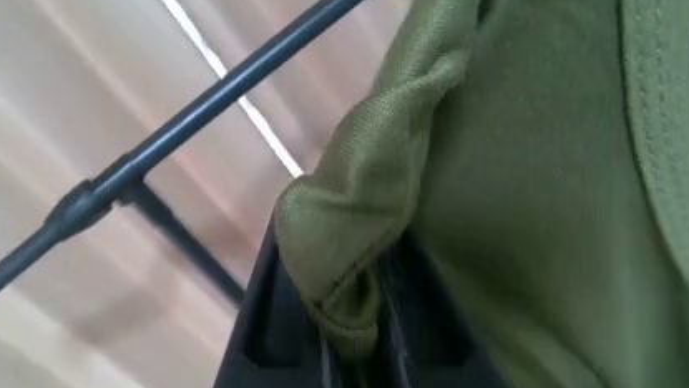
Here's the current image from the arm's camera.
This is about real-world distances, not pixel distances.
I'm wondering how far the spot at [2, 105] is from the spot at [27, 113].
1.0 inches
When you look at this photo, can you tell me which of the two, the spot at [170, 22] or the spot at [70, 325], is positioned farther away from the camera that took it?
the spot at [70, 325]
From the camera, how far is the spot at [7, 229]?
23.0 inches
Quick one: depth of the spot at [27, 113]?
21.9 inches
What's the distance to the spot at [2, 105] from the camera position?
21.4 inches
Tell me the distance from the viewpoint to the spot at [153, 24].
22.7 inches
